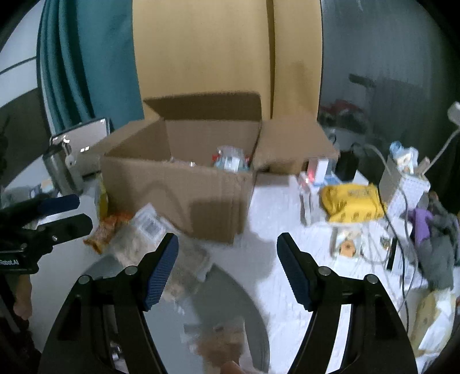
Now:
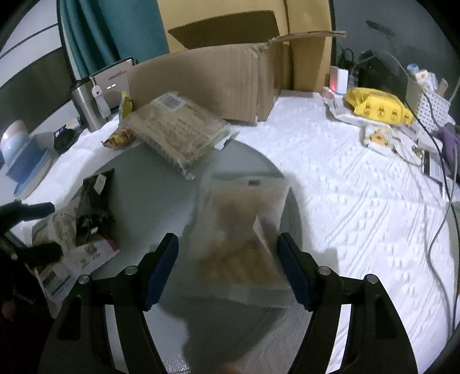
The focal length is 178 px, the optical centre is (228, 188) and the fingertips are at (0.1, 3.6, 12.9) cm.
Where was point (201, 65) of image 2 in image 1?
[181, 184]
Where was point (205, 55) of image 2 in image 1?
[185, 175]
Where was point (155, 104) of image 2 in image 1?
[137, 233]
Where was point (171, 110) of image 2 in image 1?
[153, 240]
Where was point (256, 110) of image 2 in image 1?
[235, 231]
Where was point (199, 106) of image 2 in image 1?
[179, 233]
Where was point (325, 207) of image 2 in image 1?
[289, 331]
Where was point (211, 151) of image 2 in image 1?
[194, 285]
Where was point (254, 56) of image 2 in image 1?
[237, 188]
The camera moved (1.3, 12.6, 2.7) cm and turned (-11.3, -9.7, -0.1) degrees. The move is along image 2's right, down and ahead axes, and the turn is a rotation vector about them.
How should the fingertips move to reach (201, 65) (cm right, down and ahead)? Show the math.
Match in image 1: (181, 184)
Lens distortion: too large to triangulate
Depth by eye ~ 20.8 cm
Right of the camera ~ -3.8 cm
Down from the camera ~ -17.5 cm
From the fingertips = (right, down, depth) - fingertips = (-3.8, -17.5, 20.8) - (0.1, 3.6, 12.9) = (-3.9, -21.1, 7.9) cm
Is that point where the fingertips would close? no
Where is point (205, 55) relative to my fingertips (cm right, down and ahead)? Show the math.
Match in image 1: (185, 175)
Lens distortion: too large to triangulate
Depth by eye ~ 19.8 cm
Right of the camera ~ -3.3 cm
Down from the camera ~ -18.7 cm
From the fingertips = (right, down, depth) - fingertips = (-3.3, -18.7, 19.8) - (0.1, 3.6, 12.9) = (-3.4, -22.3, 6.9) cm
Is that point where the fingertips would close? no
